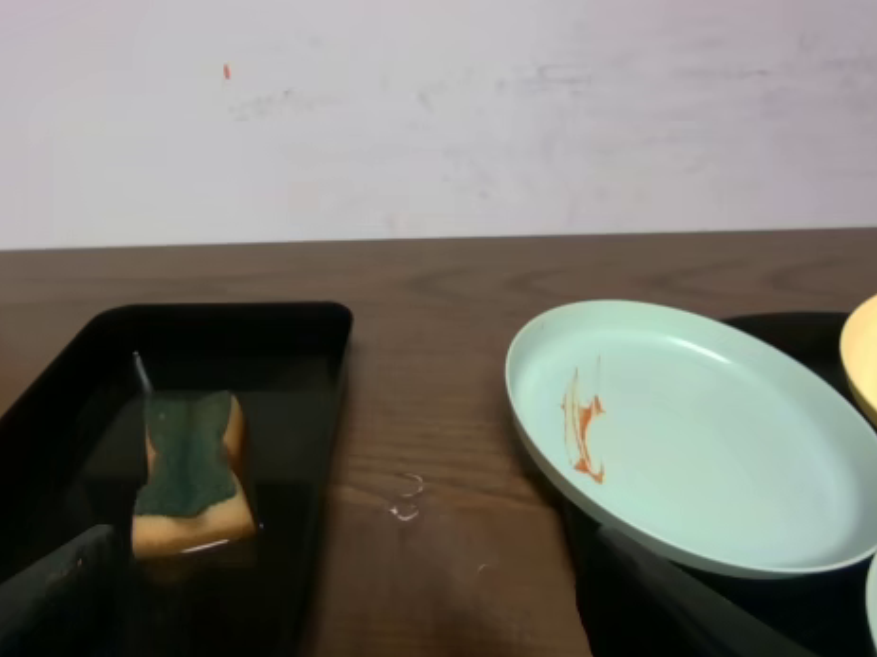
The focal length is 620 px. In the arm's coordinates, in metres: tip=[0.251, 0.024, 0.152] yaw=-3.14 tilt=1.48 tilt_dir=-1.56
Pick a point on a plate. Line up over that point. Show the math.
Plate: pixel (686, 432)
Spot straight below the gripper: below the picture
Gap right in the picture ≈ 0.163 m
Gap up in the picture ≈ 0.184 m
Picture right, in the arm's axes = (cos(yaw), sin(yaw)) = (cos(-3.14), sin(-3.14)) = (-1.000, -0.002)
Picture up, in the arm's axes = (-sin(yaw), cos(yaw)) = (0.002, -1.000)
Move = gap right × picture right + gap up × picture up = 0.163 × (-1.000, -0.002) + 0.184 × (0.002, -1.000) = (-0.163, -0.184) m
New position = tip + move = (0.251, 0.024) + (-0.163, -0.184) = (0.088, -0.160) m
Length of the move = √((-0.163)² + (-0.184)²) = 0.246 m
Lined up to begin with (within 0.02 m)? 0.246 ≥ 0.02, so no
